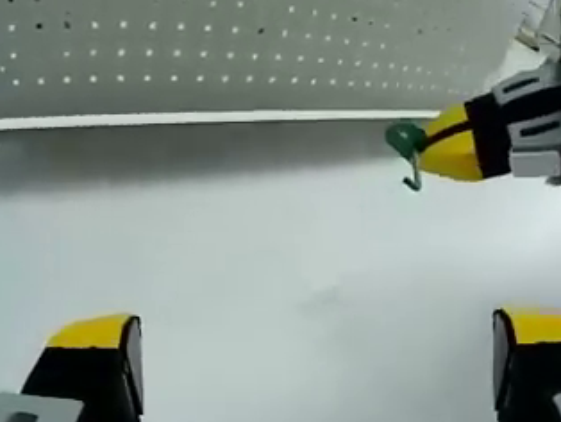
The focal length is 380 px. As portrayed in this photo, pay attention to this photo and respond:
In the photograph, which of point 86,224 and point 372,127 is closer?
point 86,224

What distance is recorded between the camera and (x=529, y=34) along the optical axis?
162.6 centimetres

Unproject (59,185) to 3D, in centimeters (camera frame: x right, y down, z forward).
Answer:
(-18.1, -1.3, 27.3)

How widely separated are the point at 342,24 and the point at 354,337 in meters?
0.298

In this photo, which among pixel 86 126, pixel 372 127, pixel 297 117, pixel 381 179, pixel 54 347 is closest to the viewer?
pixel 54 347

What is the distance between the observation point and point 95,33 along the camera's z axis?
26.8 centimetres

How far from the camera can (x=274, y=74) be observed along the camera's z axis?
0.369 m

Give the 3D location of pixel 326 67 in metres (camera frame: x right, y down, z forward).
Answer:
(0.049, -0.155, 0.387)

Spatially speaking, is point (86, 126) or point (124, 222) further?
point (86, 126)

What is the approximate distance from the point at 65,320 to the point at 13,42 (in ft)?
0.746

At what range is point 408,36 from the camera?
1.300 feet

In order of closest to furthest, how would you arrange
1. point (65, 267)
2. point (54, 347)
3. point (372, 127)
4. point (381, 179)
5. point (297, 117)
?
point (54, 347) → point (65, 267) → point (381, 179) → point (297, 117) → point (372, 127)

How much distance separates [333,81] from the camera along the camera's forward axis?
15.96 inches

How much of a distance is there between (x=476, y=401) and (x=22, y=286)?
313mm

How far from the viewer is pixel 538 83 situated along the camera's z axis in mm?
188

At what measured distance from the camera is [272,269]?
0.900 feet

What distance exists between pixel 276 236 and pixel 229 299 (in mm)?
69

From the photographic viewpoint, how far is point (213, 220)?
0.960 feet

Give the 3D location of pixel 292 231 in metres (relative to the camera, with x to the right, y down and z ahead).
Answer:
(0.009, 0.017, 0.304)

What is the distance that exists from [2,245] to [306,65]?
0.333 meters

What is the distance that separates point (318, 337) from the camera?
0.792 feet

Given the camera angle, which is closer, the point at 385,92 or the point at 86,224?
the point at 86,224

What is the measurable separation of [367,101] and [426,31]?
0.117 meters
